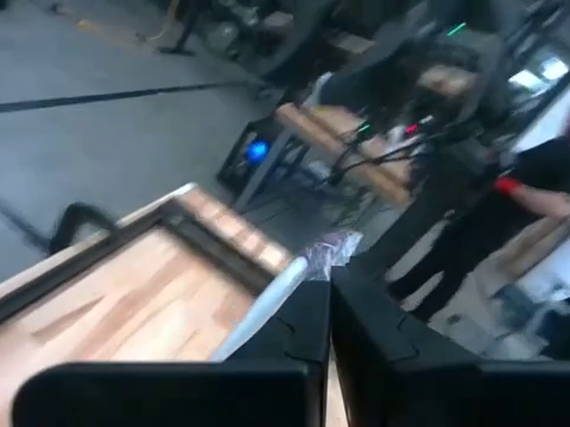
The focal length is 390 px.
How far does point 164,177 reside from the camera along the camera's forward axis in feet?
7.867

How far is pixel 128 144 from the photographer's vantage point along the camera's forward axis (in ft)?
8.133

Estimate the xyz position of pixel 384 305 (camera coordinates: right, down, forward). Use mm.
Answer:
(21, 19, 80)

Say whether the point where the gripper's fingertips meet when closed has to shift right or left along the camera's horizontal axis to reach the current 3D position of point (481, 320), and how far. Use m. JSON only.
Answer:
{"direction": "right", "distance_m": 1.705}

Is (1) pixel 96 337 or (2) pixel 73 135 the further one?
(2) pixel 73 135

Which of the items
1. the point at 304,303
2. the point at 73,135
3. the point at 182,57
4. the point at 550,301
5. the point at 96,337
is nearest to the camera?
the point at 304,303

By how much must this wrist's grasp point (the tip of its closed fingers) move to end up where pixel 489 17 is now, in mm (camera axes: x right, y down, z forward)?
(164, -190, 216)

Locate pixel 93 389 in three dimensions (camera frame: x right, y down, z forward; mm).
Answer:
(-17, 16, 35)

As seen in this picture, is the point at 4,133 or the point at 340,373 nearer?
the point at 340,373

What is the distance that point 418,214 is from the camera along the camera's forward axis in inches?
23.33

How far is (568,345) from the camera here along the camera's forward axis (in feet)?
7.205

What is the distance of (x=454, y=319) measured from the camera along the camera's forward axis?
3.028 m

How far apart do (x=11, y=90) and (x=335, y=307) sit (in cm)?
277.1

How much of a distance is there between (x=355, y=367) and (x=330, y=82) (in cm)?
20.0

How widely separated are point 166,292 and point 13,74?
2.512 metres

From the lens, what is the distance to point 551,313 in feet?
7.641

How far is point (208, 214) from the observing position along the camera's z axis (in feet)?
2.698

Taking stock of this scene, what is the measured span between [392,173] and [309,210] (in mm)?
935

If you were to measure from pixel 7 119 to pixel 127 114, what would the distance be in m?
0.819

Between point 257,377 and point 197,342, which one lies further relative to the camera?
point 197,342

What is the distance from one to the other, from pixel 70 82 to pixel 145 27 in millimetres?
2209

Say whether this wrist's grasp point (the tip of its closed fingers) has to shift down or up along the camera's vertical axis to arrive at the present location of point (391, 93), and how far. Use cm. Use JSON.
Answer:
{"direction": "up", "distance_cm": 10.5}

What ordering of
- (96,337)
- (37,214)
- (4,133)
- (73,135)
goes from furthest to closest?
(73,135) > (4,133) > (37,214) > (96,337)

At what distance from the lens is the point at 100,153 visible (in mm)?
2241

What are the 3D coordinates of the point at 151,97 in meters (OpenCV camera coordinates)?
(-1.093, -0.948, 3.178)

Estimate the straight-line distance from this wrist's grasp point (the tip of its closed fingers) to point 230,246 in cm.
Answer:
65.7

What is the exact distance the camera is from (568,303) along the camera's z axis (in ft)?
7.816
